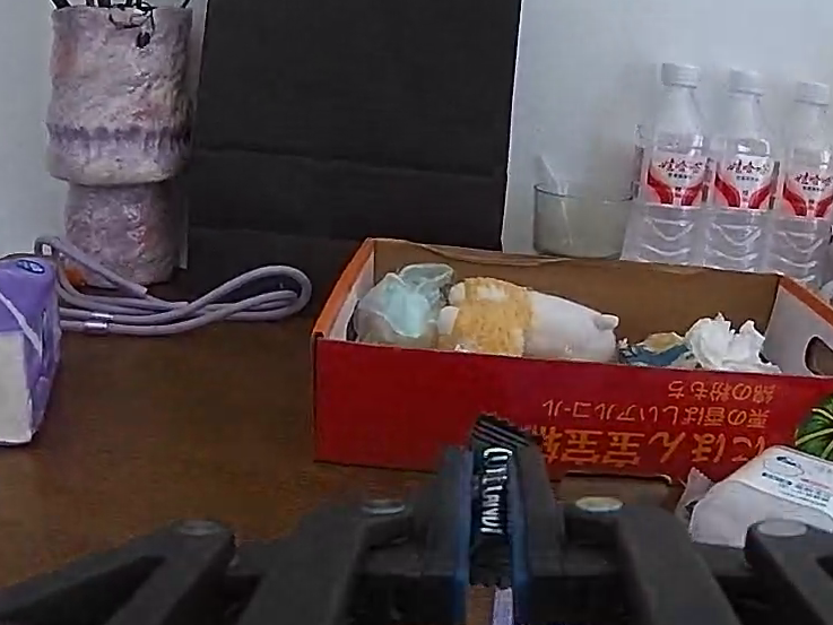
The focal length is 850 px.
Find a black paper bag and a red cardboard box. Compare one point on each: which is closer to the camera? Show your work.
Black paper bag: at (353, 106), depth ≈ 63.8 cm
Red cardboard box: at (383, 402), depth ≈ 41.9 cm
Comparison: 41.9 < 63.8
Closer: red cardboard box
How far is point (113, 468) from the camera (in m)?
0.40
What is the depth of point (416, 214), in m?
0.65
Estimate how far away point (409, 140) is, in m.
0.64
